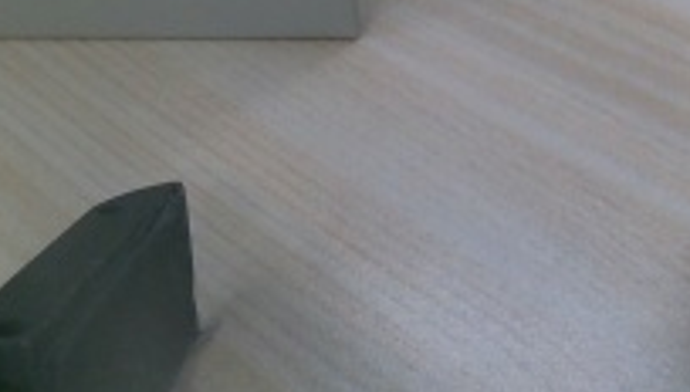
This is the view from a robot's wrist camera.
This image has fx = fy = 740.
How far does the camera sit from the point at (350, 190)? about 119 mm
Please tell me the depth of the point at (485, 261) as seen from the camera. about 111 mm
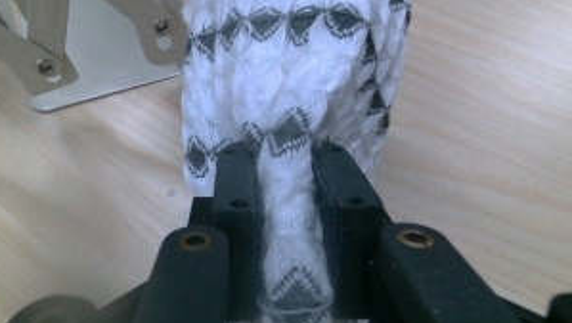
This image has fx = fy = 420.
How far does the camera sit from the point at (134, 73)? about 210 mm
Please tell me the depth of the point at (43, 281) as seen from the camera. about 162 mm
